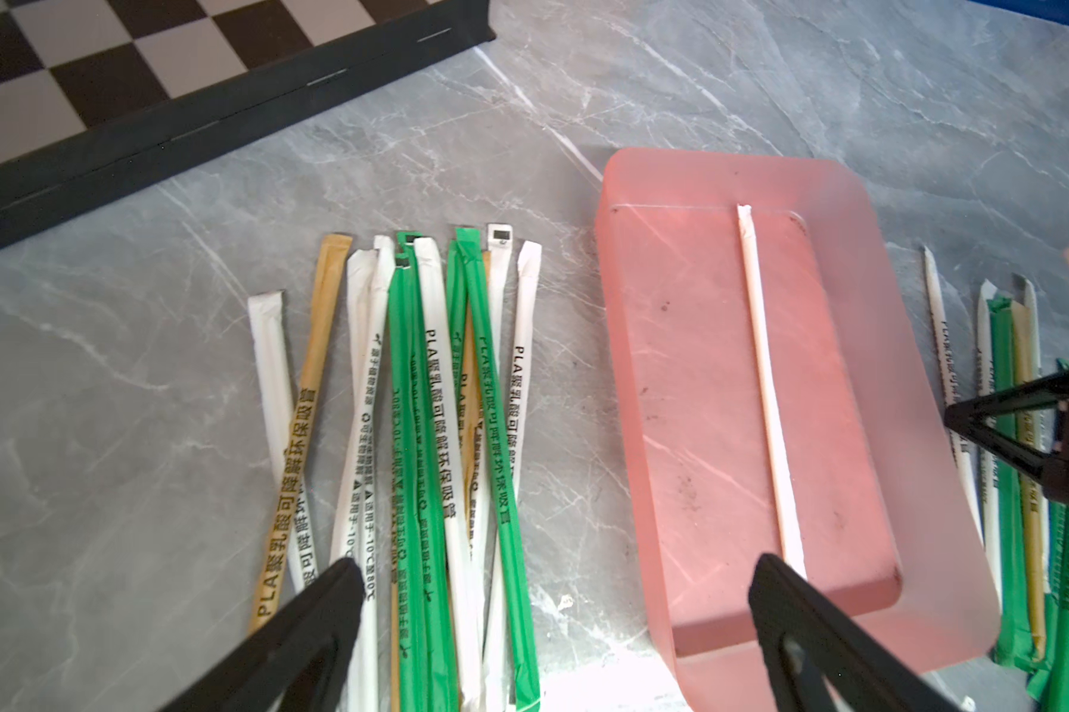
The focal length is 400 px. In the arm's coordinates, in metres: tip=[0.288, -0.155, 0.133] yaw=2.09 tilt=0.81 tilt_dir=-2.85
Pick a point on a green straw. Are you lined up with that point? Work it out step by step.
Green straw: at (526, 675)
Going straight down, the gripper lands at: (510, 532)
Gap right in the image ≈ 0.010 m
Gap up in the image ≈ -0.057 m
Image right, in the arm's axes = (cos(yaw), sin(yaw)) = (cos(2.09), sin(2.09)) = (-0.496, 0.868)
Image up, in the arm's axes = (-sin(yaw), cos(yaw)) = (-0.868, -0.496)
Move = gap right · image right + gap up · image up = 0.010 · (-0.496, 0.868) + (-0.057) · (-0.868, -0.496) = (0.045, 0.037) m
New position = tip + move = (0.288, -0.155) + (0.045, 0.037) = (0.333, -0.118) m
Distance to move = √(0.045² + 0.037²) = 0.058 m
Lined up (within 0.02 m)? 0.058 ≥ 0.02, so no
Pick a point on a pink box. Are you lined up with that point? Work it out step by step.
Pink box: at (895, 559)
Going straight down, the gripper lands at: (510, 532)
Gap right in the image ≈ 0.239 m
Gap up in the image ≈ -0.020 m
Image right, in the arm's axes = (cos(yaw), sin(yaw)) = (cos(2.09), sin(2.09)) = (-0.496, 0.868)
Image up, in the arm's axes = (-sin(yaw), cos(yaw)) = (-0.868, -0.496)
Move = gap right · image right + gap up · image up = 0.239 · (-0.496, 0.868) + (-0.020) · (-0.868, -0.496) = (-0.101, 0.217) m
New position = tip + move = (0.288, -0.155) + (-0.101, 0.217) = (0.187, 0.062) m
Distance to move = √((-0.101)² + 0.217²) = 0.239 m
Lined up (within 0.02 m)? 0.239 ≥ 0.02, so no
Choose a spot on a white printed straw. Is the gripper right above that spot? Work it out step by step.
White printed straw: at (780, 470)
Going straight down, the gripper lands at: (510, 532)
Gap right in the image ≈ 0.161 m
Gap up in the image ≈ 0.029 m
Image right, in the arm's axes = (cos(yaw), sin(yaw)) = (cos(2.09), sin(2.09)) = (-0.496, 0.868)
Image up, in the arm's axes = (-sin(yaw), cos(yaw)) = (-0.868, -0.496)
Move = gap right · image right + gap up · image up = 0.161 · (-0.496, 0.868) + 0.029 · (-0.868, -0.496) = (-0.105, 0.125) m
New position = tip + move = (0.288, -0.155) + (-0.105, 0.125) = (0.183, -0.030) m
Distance to move = √((-0.105)² + 0.125²) = 0.163 m
Lined up (within 0.02 m)? 0.163 ≥ 0.02, so no
